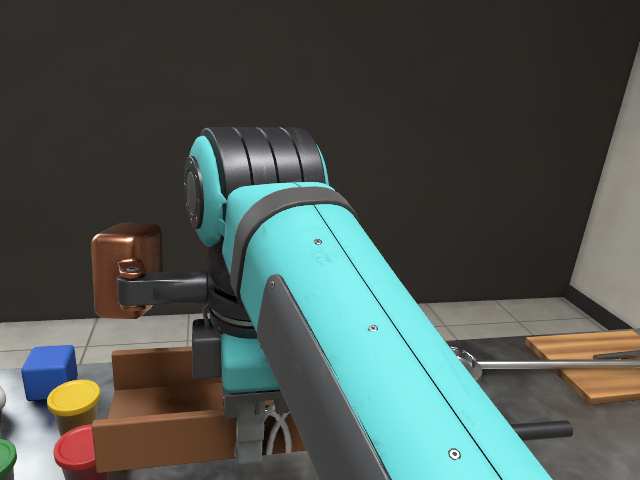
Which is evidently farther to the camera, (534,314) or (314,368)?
(534,314)

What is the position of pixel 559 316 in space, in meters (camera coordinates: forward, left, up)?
(2.875, -1.394, -0.445)

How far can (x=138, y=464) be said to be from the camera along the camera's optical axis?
16.10 inches

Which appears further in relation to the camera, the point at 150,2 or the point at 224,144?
the point at 150,2

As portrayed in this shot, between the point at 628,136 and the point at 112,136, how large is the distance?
2610 mm

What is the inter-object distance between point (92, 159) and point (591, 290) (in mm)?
2787

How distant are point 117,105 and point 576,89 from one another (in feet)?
7.47

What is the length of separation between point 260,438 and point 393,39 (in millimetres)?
2221

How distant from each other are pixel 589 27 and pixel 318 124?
1.46 metres

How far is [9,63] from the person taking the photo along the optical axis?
200.5 centimetres

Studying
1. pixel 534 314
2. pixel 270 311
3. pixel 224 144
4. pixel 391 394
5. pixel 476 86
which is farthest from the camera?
pixel 534 314

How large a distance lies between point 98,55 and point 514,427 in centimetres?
215.8

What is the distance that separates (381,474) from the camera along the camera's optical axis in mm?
167

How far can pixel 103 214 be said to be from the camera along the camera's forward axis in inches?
91.00

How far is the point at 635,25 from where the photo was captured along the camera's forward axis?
2.53 metres

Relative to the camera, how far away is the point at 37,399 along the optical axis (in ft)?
2.38

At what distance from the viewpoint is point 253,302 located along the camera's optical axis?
0.866 feet

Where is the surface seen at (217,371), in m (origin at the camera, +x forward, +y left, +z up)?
(0.374, 0.078, -0.100)

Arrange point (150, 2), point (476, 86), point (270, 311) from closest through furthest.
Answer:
point (270, 311) → point (150, 2) → point (476, 86)

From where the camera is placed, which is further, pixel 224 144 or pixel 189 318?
pixel 189 318

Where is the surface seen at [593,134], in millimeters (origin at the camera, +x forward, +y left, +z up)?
(2716, -1503, 580)

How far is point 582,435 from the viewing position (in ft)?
2.45

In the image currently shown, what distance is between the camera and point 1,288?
2339 millimetres
